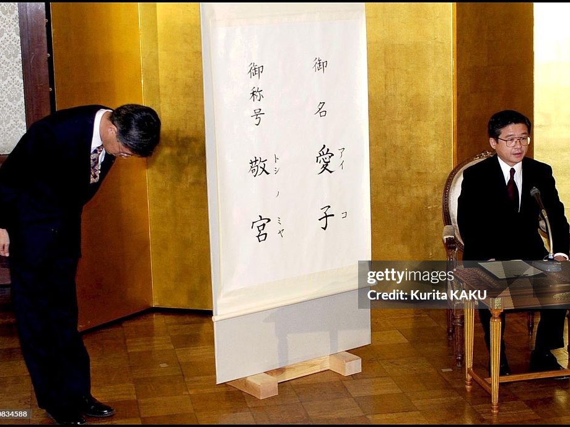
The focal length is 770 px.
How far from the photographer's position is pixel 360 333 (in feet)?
11.9

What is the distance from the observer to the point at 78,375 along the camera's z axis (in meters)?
3.07

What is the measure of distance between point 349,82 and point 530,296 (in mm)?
1180

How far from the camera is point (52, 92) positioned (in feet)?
12.9

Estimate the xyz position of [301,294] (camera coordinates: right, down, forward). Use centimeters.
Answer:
(7, 35, 336)

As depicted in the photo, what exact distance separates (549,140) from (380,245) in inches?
45.7

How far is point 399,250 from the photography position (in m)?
4.63

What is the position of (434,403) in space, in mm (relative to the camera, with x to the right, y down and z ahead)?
(625, 796, 3220)

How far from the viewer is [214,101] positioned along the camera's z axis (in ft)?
9.80

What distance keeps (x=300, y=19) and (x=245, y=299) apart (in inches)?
46.6

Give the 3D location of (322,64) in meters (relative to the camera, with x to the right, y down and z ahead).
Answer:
(0.16, -0.63, 3.26)

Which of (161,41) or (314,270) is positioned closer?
(314,270)

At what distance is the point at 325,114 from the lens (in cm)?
331

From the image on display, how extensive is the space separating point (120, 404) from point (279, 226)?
1.01 meters

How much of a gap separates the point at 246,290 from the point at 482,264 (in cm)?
104

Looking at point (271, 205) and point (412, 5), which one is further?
point (412, 5)

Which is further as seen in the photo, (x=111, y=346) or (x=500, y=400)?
(x=111, y=346)

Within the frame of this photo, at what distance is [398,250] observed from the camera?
4.63m

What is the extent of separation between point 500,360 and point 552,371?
0.78 feet

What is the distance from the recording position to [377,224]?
15.1 feet

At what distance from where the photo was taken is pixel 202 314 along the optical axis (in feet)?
14.7
